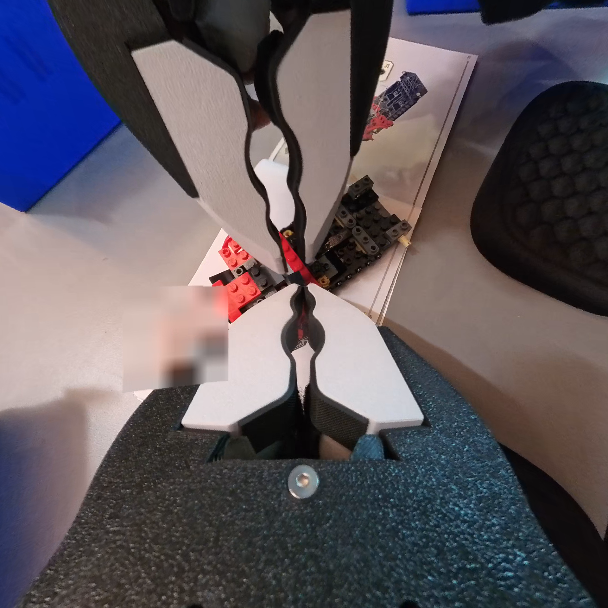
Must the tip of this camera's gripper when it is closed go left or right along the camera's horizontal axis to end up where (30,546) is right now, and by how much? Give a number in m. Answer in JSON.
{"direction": "left", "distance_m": 0.146}

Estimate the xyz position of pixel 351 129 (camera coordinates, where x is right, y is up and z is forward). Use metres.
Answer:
(0.018, 0.066, 0.097)

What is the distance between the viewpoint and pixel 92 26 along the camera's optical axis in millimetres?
65

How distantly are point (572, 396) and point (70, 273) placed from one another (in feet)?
1.104

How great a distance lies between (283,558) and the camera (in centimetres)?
4.1

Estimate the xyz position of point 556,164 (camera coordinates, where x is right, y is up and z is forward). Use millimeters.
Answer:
(171, 94, 173)

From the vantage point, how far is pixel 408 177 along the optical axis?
19.8 centimetres

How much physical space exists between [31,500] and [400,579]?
0.208 metres

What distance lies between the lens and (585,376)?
0.149 meters

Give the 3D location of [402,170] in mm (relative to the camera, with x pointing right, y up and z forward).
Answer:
(77, 104, 200)

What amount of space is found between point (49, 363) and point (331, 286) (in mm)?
191

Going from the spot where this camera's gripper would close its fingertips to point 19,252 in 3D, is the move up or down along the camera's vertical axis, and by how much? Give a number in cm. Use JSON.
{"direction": "up", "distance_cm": 3.1}

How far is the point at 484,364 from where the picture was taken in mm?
154

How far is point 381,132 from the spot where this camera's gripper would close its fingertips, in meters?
0.165

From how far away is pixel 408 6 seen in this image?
255mm

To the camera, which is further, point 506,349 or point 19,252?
point 19,252

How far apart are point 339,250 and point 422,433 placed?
0.434 feet

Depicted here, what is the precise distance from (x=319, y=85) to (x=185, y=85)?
4.3 cm

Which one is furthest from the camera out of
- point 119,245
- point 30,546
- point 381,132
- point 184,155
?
point 381,132

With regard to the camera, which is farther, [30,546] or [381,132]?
[381,132]

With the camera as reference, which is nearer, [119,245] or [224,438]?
[224,438]

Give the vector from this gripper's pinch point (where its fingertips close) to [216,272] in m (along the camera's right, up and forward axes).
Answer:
(-0.062, 0.013, 0.036)

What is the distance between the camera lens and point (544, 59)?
0.231 metres

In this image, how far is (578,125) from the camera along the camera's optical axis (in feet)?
0.595

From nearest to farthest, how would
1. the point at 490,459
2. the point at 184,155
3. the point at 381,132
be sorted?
the point at 490,459
the point at 184,155
the point at 381,132

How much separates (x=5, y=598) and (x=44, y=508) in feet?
0.128

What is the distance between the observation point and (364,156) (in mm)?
207
